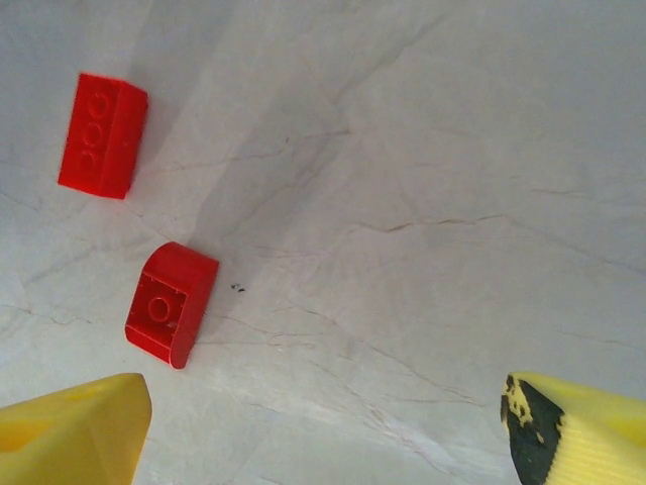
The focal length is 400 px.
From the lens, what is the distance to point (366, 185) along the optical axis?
194mm

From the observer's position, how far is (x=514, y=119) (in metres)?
0.174

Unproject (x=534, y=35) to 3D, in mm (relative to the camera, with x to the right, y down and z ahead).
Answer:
(95, -91, 172)

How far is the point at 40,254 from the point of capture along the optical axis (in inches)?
10.14

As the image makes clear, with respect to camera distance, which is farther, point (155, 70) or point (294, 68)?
point (155, 70)

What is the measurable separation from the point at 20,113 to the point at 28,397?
18.9cm

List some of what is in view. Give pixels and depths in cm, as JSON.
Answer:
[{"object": "long red brick", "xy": [102, 134], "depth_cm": 21.5}, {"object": "short red brick", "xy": [173, 304], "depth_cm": 20.2}]

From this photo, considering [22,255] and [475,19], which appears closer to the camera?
[475,19]

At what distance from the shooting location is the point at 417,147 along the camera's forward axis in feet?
0.613

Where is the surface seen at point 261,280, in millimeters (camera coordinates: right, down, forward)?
(-30, 19, 211)

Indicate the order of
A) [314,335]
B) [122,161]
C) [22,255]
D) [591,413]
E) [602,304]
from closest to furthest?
[591,413] → [602,304] → [314,335] → [122,161] → [22,255]

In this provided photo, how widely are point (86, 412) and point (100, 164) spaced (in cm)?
18.1

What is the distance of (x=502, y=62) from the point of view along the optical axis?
176 mm

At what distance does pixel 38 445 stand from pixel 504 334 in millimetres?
171

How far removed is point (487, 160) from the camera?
0.178m

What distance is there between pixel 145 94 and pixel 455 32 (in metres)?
0.169

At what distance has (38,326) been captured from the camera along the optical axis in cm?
25.8

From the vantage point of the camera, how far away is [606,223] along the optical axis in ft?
0.539
